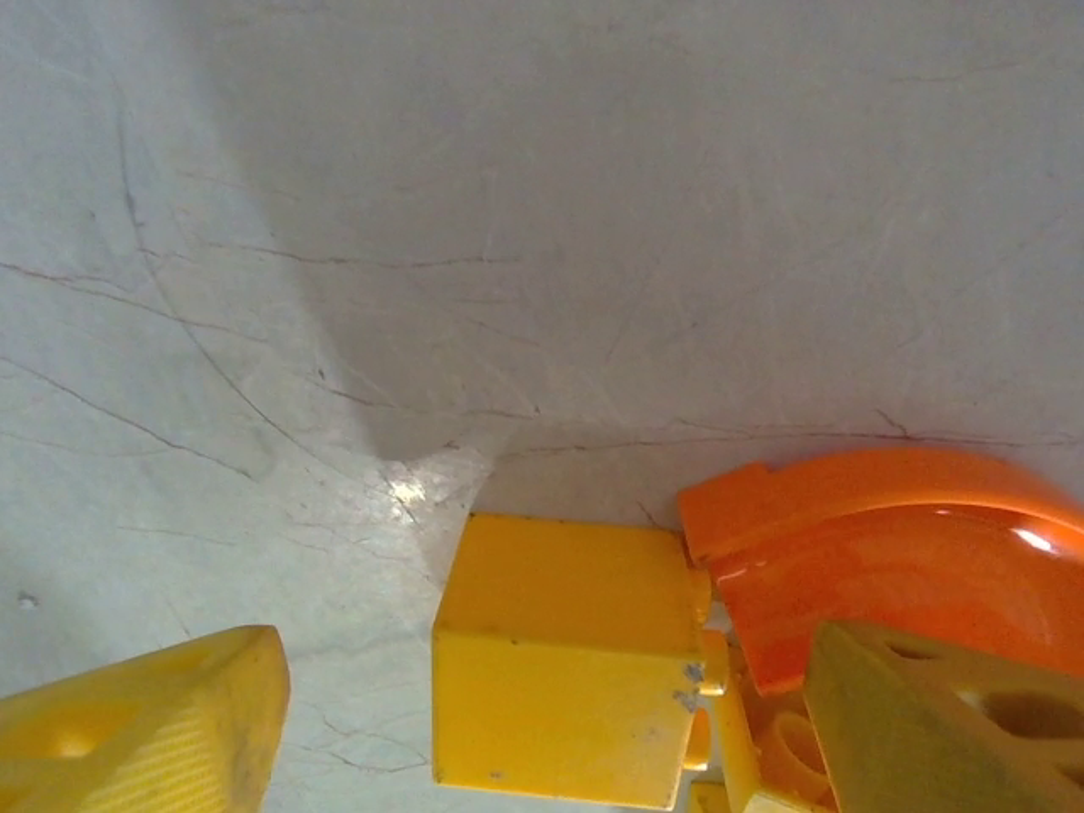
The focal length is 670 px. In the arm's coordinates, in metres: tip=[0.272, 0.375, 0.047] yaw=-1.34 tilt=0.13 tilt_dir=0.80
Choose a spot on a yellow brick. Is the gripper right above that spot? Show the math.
Yellow brick: pixel (568, 680)
Spot straight below the gripper: (545, 656)
Gap right in the image ≈ 0.003 m
Gap up in the image ≈ -0.004 m
Image right, in the arm's axes = (cos(yaw), sin(yaw)) = (cos(-1.34), sin(-1.34)) = (0.229, -0.973)
Image up, in the arm's axes = (-sin(yaw), cos(yaw)) = (0.973, 0.229)
Move = gap right × image right + gap up × image up = 0.003 × (0.229, -0.973) + (-0.004) × (0.973, 0.229) = (-0.003, -0.004) m
Target = tip + move = (0.272, 0.375) + (-0.003, -0.004) = (0.269, 0.371) m
Distance to move = √((-0.003)² + (-0.004)²) = 0.005 m
Lined up (within 0.02 m)? 0.005 < 0.02, so yes
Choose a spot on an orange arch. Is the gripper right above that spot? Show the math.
Orange arch: pixel (883, 544)
Spot straight below the gripper: (545, 656)
Gap right in the image ≈ 0.052 m
Gap up in the image ≈ 0.009 m
Image right, in the arm's axes = (cos(yaw), sin(yaw)) = (cos(-1.34), sin(-1.34)) = (0.229, -0.973)
Image up, in the arm's axes = (-sin(yaw), cos(yaw)) = (0.973, 0.229)
Move = gap right × image right + gap up × image up = 0.052 × (0.229, -0.973) + 0.009 × (0.973, 0.229) = (0.021, -0.049) m
Target = tip + move = (0.272, 0.375) + (0.021, -0.049) = (0.293, 0.326) m
Distance to move = √(0.021² + (-0.049)²) = 0.053 m
Lined up (within 0.02 m)? 0.053 ≥ 0.02, so no
